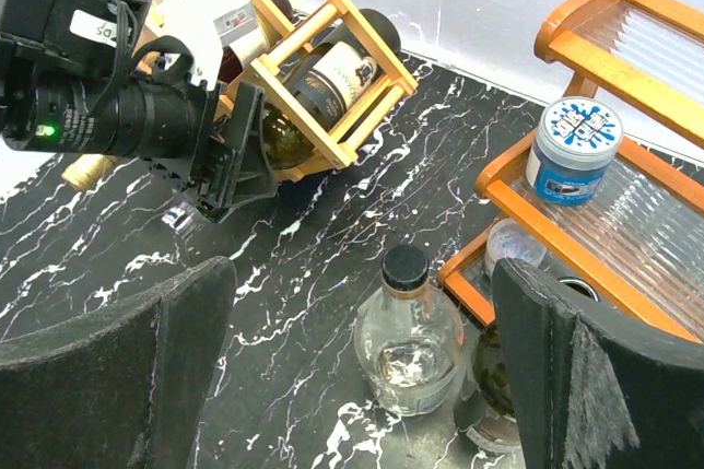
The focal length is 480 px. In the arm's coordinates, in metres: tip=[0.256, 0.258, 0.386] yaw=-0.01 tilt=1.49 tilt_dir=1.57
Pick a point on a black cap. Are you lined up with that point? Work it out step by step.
Black cap: at (406, 264)
Going straight down, the gripper lands at: (407, 452)
Gap right in the picture ≈ 0.010 m
Gap up in the picture ≈ 0.064 m
Picture right, in the arm's axes = (cos(yaw), sin(yaw)) = (cos(-0.01), sin(-0.01)) = (1.000, -0.010)
Picture up, in the arm's axes = (-sin(yaw), cos(yaw)) = (0.010, 1.000)
Move = gap right × picture right + gap up × picture up = 0.010 × (1.000, -0.010) + 0.064 × (0.010, 1.000) = (0.011, 0.064) m
Goal = tip + move = (0.256, 0.258) + (0.011, 0.064) = (0.267, 0.322) m
Length of the move = √(0.011² + 0.064²) = 0.065 m
Lined up (within 0.02 m)? 0.065 ≥ 0.02, so no
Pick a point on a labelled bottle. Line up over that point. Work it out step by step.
Labelled bottle: at (409, 331)
Going straight down, the gripper lands at: (407, 452)
Gap right in the picture ≈ 0.009 m
Gap up in the picture ≈ 0.050 m
Picture right, in the arm's axes = (cos(yaw), sin(yaw)) = (cos(-0.01), sin(-0.01)) = (1.000, -0.010)
Picture up, in the arm's axes = (-sin(yaw), cos(yaw)) = (0.010, 1.000)
Move = gap right × picture right + gap up × picture up = 0.009 × (1.000, -0.010) + 0.050 × (0.010, 1.000) = (0.009, 0.050) m
Goal = tip + move = (0.256, 0.258) + (0.009, 0.050) = (0.265, 0.308) m
Length of the move = √(0.009² + 0.050²) = 0.051 m
Lined up already (within 0.02 m)? 0.051 ≥ 0.02, so no
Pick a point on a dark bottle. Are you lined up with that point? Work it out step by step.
Dark bottle: at (331, 75)
Going straight down, the gripper lands at: (407, 452)
Gap right in the picture ≈ -0.060 m
Gap up in the picture ≈ 0.317 m
Picture right, in the arm's axes = (cos(yaw), sin(yaw)) = (cos(-0.01), sin(-0.01)) = (1.000, -0.010)
Picture up, in the arm's axes = (-sin(yaw), cos(yaw)) = (0.010, 1.000)
Move = gap right × picture right + gap up × picture up = -0.060 × (1.000, -0.010) + 0.317 × (0.010, 1.000) = (-0.057, 0.318) m
Goal = tip + move = (0.256, 0.258) + (-0.057, 0.318) = (0.199, 0.576) m
Length of the move = √((-0.057)² + 0.318²) = 0.323 m
Lined up (within 0.02 m)? 0.323 ≥ 0.02, so no
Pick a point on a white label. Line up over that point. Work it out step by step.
White label: at (90, 26)
Going straight down, the gripper lands at: (407, 452)
Gap right in the picture ≈ -0.161 m
Gap up in the picture ≈ 0.167 m
Picture right, in the arm's axes = (cos(yaw), sin(yaw)) = (cos(-0.01), sin(-0.01)) = (1.000, -0.010)
Picture up, in the arm's axes = (-sin(yaw), cos(yaw)) = (0.010, 1.000)
Move = gap right × picture right + gap up × picture up = -0.161 × (1.000, -0.010) + 0.167 × (0.010, 1.000) = (-0.159, 0.169) m
Goal = tip + move = (0.256, 0.258) + (-0.159, 0.169) = (0.097, 0.427) m
Length of the move = √((-0.159)² + 0.169²) = 0.232 m
Lined up already (within 0.02 m)? 0.232 ≥ 0.02, so no
